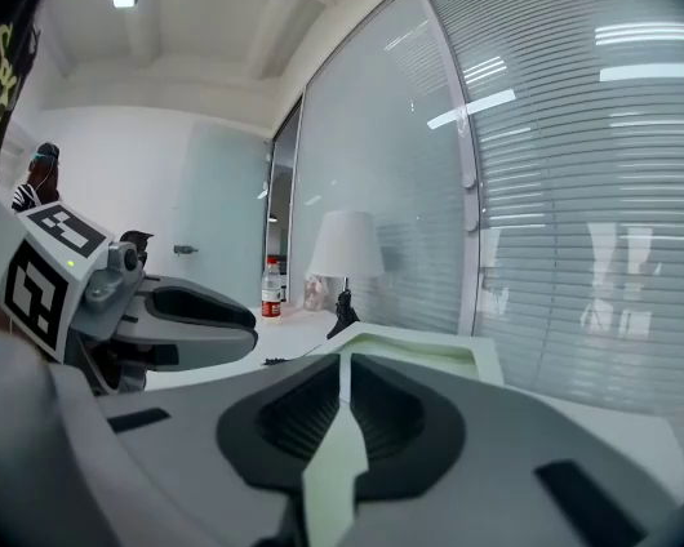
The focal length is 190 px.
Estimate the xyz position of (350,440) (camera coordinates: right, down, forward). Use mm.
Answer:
(11, 214, 212)

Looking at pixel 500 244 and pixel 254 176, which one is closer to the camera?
pixel 500 244

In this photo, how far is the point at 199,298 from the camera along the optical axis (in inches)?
6.10

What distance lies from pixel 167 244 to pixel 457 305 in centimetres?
188.5

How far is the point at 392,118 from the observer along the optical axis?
52.9cm

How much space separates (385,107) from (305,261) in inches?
29.80

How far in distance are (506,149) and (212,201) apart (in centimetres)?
186.6

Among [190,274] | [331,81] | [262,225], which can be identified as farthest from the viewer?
[262,225]

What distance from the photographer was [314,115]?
0.946 meters

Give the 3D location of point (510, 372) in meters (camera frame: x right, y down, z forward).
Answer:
(0.344, 0.207, 0.312)

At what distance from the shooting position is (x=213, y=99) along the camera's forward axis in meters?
1.264

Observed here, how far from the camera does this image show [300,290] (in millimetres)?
1032

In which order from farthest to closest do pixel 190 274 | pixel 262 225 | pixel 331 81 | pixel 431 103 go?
pixel 262 225 → pixel 190 274 → pixel 331 81 → pixel 431 103

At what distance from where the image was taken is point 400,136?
20.30 inches

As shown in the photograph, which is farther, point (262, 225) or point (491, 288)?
point (262, 225)

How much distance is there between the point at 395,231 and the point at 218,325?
20.52 inches

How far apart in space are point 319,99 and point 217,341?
1.307 m

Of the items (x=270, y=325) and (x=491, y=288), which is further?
(x=270, y=325)

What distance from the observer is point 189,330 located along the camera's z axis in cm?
11.1

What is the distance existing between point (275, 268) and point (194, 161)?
1.568 metres

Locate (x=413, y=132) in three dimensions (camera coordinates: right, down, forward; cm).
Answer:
(21.2, -41.0, 47.7)

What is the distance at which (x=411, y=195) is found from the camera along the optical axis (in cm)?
50.8

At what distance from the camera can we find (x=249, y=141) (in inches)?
59.78
